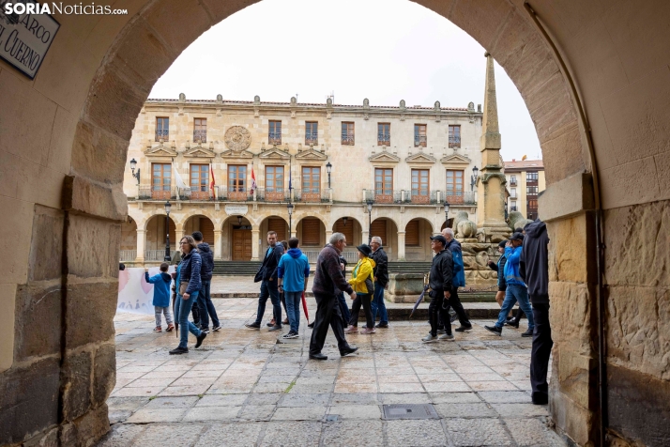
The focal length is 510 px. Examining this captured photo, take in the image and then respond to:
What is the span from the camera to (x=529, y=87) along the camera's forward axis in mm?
3744

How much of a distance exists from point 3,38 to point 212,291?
14.6 m

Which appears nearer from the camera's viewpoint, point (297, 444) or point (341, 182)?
point (297, 444)

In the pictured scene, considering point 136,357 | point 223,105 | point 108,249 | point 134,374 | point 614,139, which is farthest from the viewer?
point 223,105

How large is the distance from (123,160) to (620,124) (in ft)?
11.0

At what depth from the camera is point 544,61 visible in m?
3.46

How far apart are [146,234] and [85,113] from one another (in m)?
32.2

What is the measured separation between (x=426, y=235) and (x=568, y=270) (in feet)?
106

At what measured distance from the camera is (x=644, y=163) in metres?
2.75

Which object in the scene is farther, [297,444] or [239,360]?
[239,360]

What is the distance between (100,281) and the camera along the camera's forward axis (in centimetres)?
356

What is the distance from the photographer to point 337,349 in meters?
6.73

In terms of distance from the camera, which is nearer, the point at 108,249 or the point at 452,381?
the point at 108,249

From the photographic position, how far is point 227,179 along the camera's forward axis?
3359 centimetres

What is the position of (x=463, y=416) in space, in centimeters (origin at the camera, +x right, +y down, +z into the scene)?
(94, 141, 375)

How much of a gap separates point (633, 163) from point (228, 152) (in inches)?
1265

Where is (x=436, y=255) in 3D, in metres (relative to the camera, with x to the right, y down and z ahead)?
(1.47, 0.47, 7.38)

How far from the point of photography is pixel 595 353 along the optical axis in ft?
10.3

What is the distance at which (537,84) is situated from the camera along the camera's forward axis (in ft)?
12.0

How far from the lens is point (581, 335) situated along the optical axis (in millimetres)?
3211

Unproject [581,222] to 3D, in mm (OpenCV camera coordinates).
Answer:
(1559, -9, 3240)

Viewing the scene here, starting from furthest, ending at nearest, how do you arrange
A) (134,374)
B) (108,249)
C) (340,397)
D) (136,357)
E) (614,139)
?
(136,357) → (134,374) → (340,397) → (108,249) → (614,139)

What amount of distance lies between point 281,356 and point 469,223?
23.9ft
